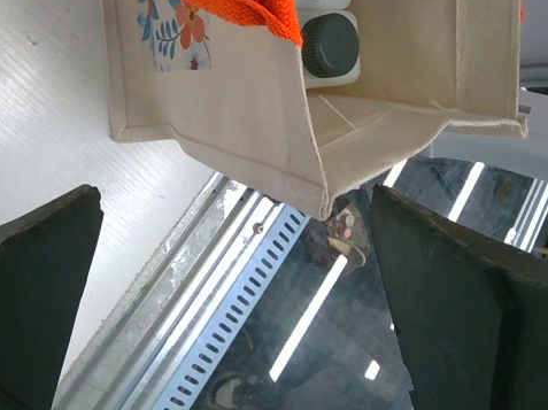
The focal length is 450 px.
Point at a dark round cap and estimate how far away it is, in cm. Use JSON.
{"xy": [331, 47], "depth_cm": 24.5}
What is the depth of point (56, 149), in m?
0.343
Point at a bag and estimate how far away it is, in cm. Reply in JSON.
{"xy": [448, 22], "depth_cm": 24.9}
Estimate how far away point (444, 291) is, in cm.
9.2
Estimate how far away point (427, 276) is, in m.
0.099
